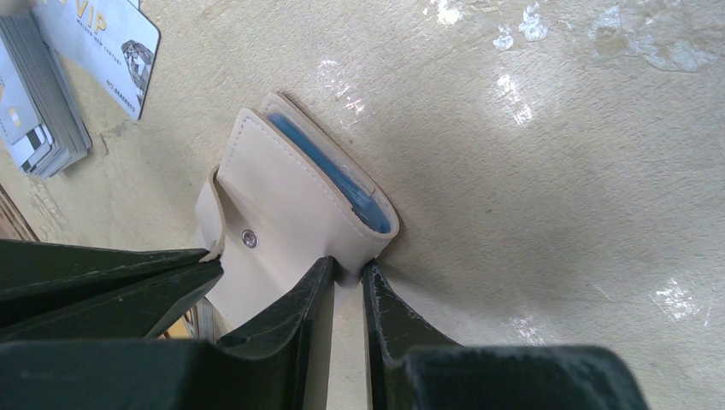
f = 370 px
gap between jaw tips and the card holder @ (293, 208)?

I estimate 32 mm.

